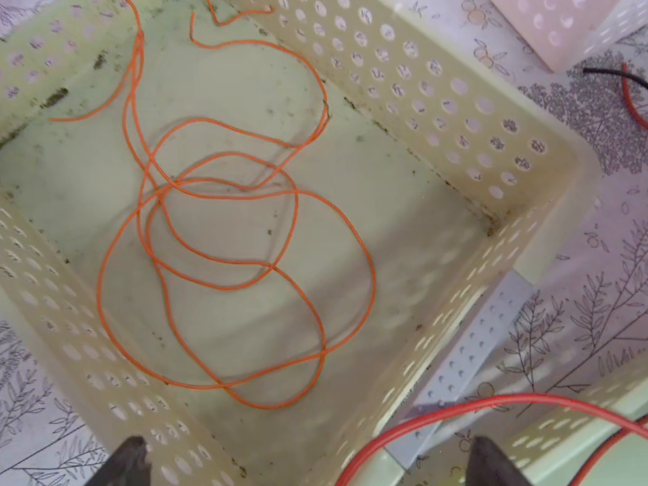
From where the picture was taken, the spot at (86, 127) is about 282 mm away.
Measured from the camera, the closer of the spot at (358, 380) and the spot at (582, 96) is the spot at (358, 380).
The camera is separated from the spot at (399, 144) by 282 mm.
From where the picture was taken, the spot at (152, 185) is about 272 mm away.
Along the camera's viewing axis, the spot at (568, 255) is 269 mm out.
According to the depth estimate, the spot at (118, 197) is 270 mm from the camera.
